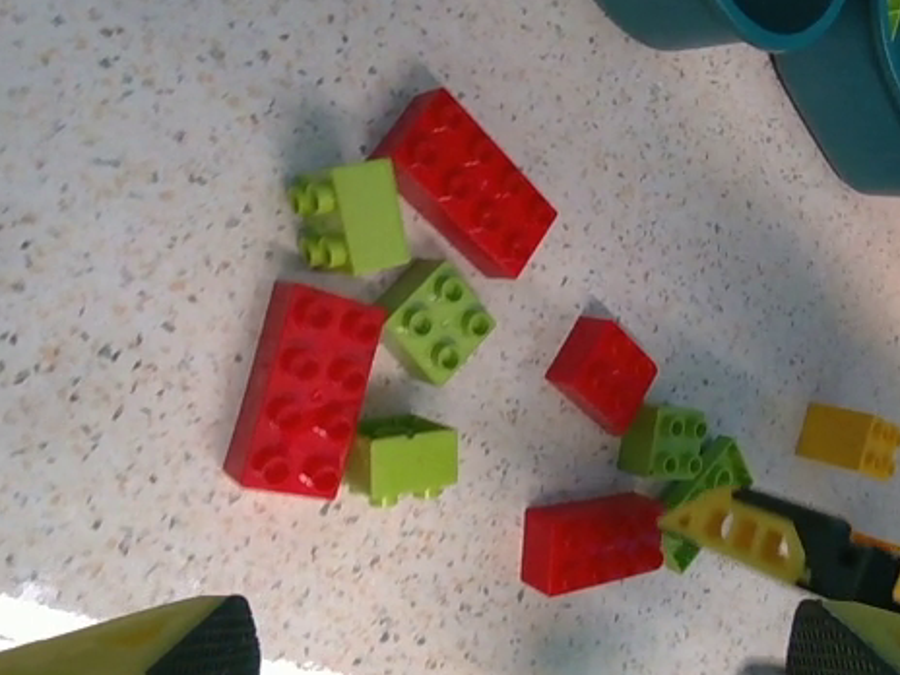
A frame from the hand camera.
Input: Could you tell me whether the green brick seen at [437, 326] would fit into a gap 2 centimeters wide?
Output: Nope.
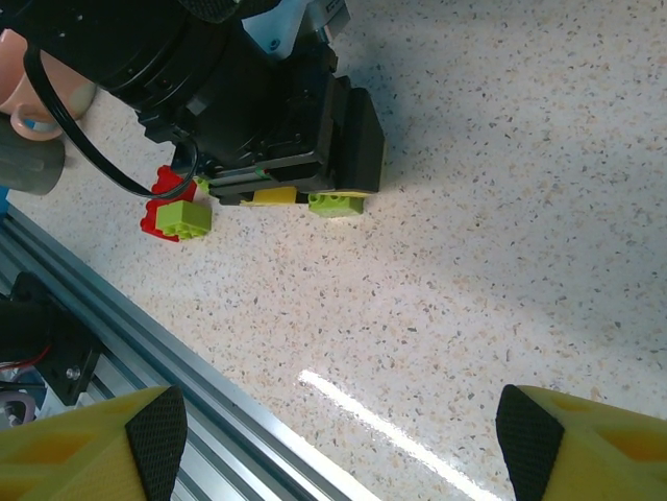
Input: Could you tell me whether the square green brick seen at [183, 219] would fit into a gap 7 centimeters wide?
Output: Yep.
